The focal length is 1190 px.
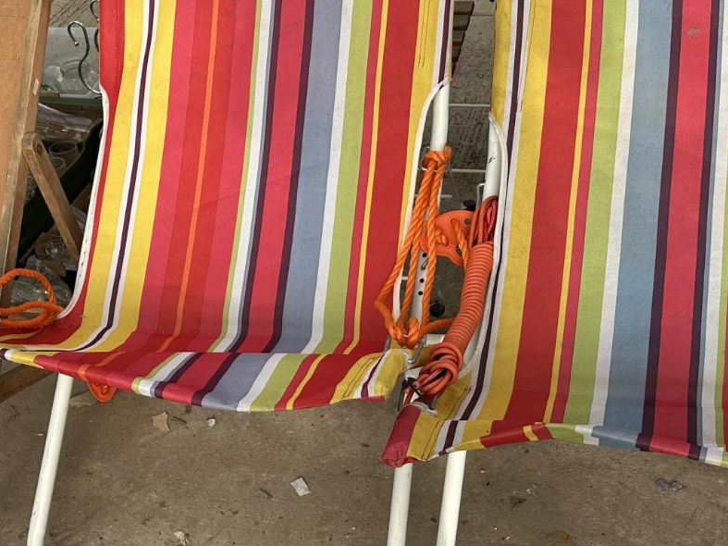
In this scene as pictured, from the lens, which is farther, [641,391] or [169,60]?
[169,60]

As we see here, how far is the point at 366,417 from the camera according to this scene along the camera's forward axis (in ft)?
8.61

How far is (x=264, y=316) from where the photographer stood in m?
2.25

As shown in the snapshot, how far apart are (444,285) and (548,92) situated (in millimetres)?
856

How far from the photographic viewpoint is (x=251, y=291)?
228cm

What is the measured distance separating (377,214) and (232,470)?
66 centimetres

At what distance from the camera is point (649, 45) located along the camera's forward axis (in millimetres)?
2253

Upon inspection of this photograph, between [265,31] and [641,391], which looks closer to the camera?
[641,391]

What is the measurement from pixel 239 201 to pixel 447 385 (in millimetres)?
634

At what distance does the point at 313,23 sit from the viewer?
240cm

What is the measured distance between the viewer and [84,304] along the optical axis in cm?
231

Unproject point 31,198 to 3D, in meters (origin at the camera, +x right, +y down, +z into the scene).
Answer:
(-0.81, -0.18, 2.86)

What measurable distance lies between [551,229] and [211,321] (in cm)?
66

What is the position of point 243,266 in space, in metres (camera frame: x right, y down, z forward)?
(-0.24, -0.01, 2.30)

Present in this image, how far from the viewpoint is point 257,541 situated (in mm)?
2324

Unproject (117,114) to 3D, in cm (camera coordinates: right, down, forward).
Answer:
(-51, -33, 245)

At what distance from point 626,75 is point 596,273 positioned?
1.24ft

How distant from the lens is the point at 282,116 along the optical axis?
238 cm

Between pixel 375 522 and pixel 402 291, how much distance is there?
19.5 inches

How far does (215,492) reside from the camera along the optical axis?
8.04 ft
